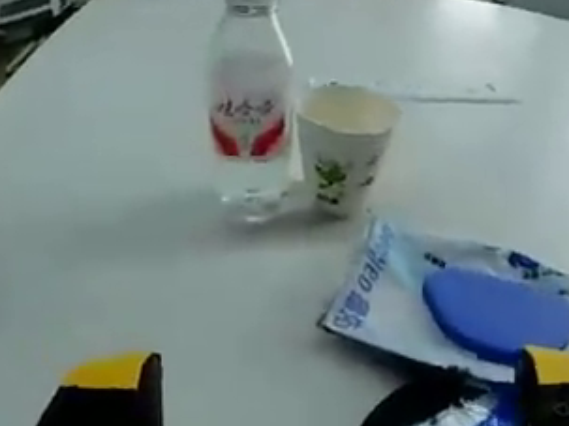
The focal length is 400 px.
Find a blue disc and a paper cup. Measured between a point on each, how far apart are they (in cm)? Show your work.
Blue disc: at (491, 316), depth ≈ 21.8 cm
Paper cup: at (340, 156), depth ≈ 25.8 cm
Difference across the image ≈ 13.3 cm
Depth difference = 25.8 - 21.8 = 4.0 cm
Distance = √(difference across the image² + depth difference²) = √(13.3² + 4.0²) = 13.9 cm
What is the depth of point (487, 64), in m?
0.600
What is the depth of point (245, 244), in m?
0.269
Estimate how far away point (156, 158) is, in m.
0.327
